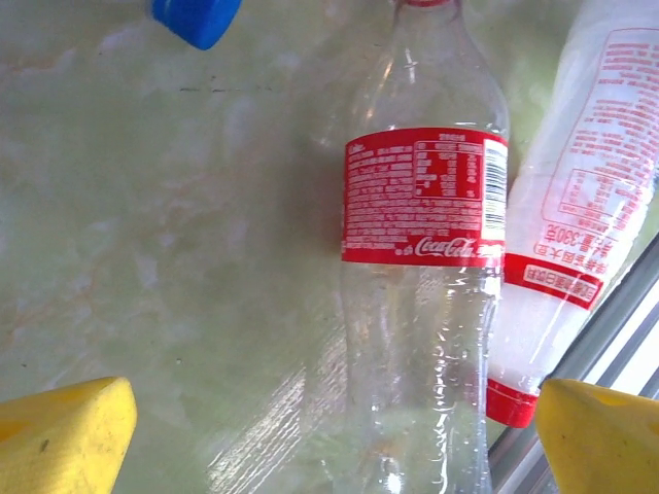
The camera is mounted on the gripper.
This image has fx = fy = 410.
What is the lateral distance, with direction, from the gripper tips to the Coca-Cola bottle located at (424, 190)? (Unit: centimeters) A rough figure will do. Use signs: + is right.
+3
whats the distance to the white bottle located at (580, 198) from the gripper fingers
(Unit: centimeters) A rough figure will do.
13
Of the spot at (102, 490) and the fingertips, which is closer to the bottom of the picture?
the spot at (102, 490)
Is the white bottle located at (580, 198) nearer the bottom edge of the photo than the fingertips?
no
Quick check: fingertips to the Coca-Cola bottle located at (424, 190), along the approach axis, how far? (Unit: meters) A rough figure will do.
0.05
